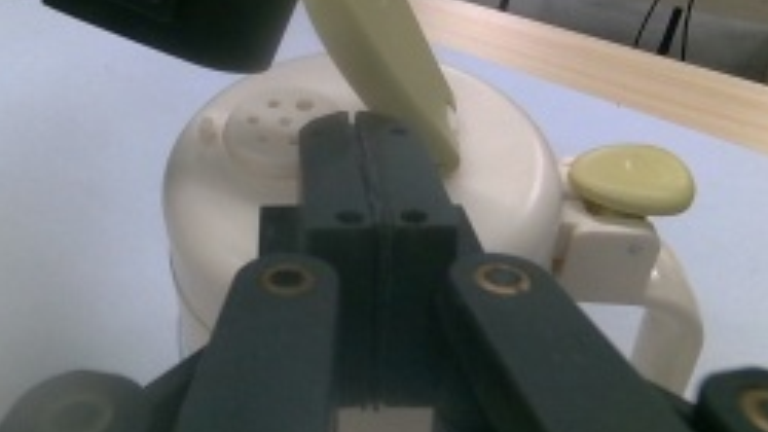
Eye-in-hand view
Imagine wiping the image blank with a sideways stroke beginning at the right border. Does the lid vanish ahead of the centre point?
No.
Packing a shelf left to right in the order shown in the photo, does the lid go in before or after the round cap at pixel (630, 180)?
Before.
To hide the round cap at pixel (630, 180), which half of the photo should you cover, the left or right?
Right.
